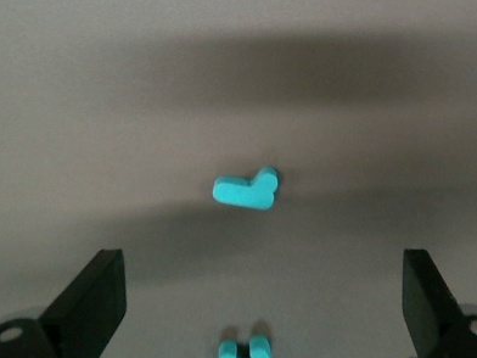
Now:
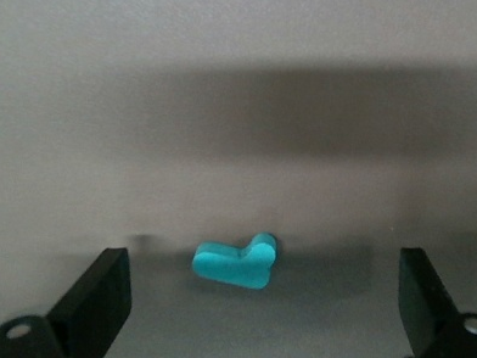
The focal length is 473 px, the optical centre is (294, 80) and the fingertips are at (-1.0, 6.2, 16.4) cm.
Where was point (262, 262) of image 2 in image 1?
[268, 189]
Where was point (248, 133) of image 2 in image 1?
[253, 89]
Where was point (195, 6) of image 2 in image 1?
out of view
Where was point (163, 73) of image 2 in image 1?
[183, 42]
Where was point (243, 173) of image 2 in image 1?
[247, 121]
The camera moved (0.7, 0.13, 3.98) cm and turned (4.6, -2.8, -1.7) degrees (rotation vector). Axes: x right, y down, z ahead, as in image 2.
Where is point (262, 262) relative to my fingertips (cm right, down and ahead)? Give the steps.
Match in image 1: (268, 189)
Lens distortion: small
Corrected for the turn = (268, 189) rotated by (-4.6, 2.8, 1.7) degrees = (287, 229)
Disparity in y = 229 - 262 = -33 px
Pixels from centre = 229 - 80 = 149 px
Depth = (focal length * move down - pixels from centre * move ahead) / disparity = (473 * 0.13 - 149 * 3.98) / (-33) = (61.49 - 593.02) / (-33) = -531.53 / (-33) = 16.1 cm
Right of the camera = (x - centre x) * depth / focal length = (262 - 294) * 16.1 / 473 = -1.1 cm
Down from the camera = (y - centre y) * depth / focal length = (262 - 80) * 16.1 / 473 = 6.2 cm
From the fingertips = (right, down, depth) - fingertips = (-1.1, 6.2, 16.1) - (-1.0, 6.2, 16.4) = (-0.1, 0.0, -0.3) cm
Between the fingers? yes
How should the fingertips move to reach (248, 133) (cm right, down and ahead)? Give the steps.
Match in image 1: (253, 89)
Lens distortion: small
Corrected for the turn = (253, 89) rotated by (-4.6, 2.8, 1.7) degrees = (275, 126)
Disparity in x = 275 - 248 = 27 px
Pixels from centre = 275 - 294 = -19 px
Depth = (focal length * move right - pixels from centre * move ahead) / disparity = (473 * 0.7 - (-19) * 3.98) / 27 = (331.1 - (-75.62)) / 27 = 406.72 / 27 = 15.1 cm
Right of the camera = (x - centre x) * depth / focal length = (248 - 294) * 15.1 / 473 = -1.5 cm
Down from the camera = (y - centre y) * depth / focal length = (133 - 80) * 15.1 / 473 = 1.7 cm
From the fingertips = (right, down, depth) - fingertips = (-1.5, 1.7, 15.1) - (-1.0, 6.2, 16.4) = (-0.5, -4.5, -1.3) cm
Between the fingers? no
